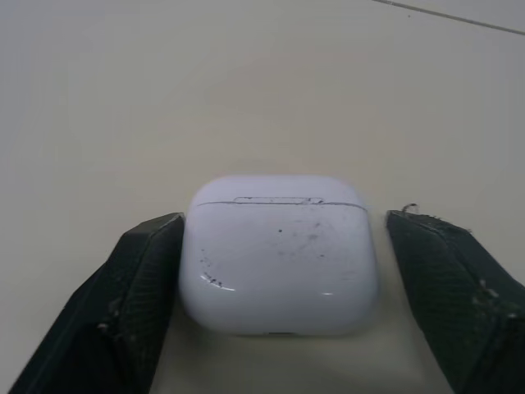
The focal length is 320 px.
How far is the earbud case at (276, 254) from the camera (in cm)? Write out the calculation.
Physical size ~ 4.9 cm
Edge pixels: (182, 254), (374, 254)
Apparent size = 374 - 182 = 192 px
Depth = focal length * physical size / apparent size = 320 * 4.9 / 192 = 8.2 cm
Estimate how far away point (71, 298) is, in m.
0.061
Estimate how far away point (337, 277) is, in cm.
7.6
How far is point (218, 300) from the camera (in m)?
0.075
